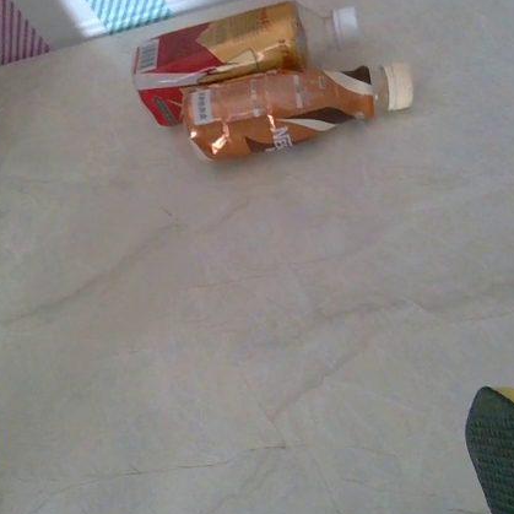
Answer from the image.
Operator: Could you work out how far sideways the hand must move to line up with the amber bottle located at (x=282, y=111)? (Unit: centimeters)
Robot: 4.0 centimetres right.
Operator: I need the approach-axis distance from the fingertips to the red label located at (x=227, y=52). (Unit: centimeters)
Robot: Around 32.8 centimetres.
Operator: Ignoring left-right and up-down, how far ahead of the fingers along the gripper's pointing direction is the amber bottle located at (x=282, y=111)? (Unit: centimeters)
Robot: Around 27.4 centimetres.
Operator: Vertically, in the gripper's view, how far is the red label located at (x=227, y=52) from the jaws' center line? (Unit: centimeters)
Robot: 3.5 centimetres up.
